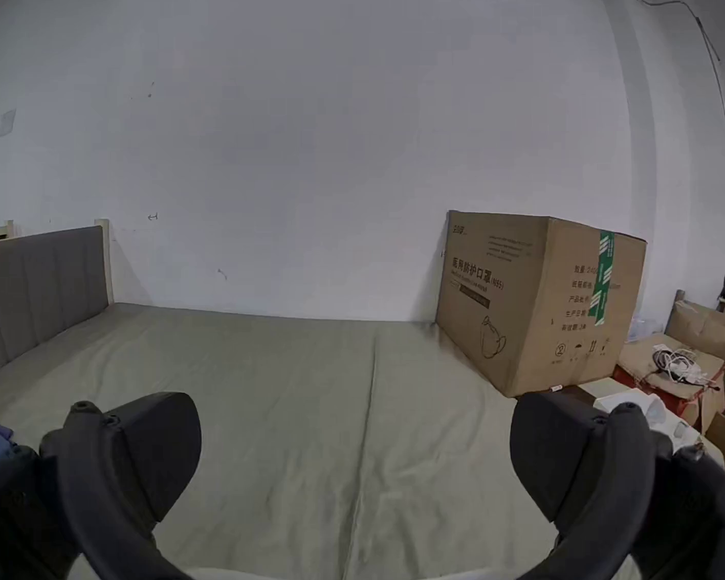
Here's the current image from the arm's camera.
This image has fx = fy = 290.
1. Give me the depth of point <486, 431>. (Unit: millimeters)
577 mm.
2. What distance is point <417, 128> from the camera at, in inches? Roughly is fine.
41 in.
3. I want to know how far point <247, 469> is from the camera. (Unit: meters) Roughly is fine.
0.43 m.
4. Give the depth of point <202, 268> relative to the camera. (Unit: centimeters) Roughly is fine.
107 cm.
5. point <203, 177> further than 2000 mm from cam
No.
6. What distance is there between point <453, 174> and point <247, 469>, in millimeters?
1203 mm.
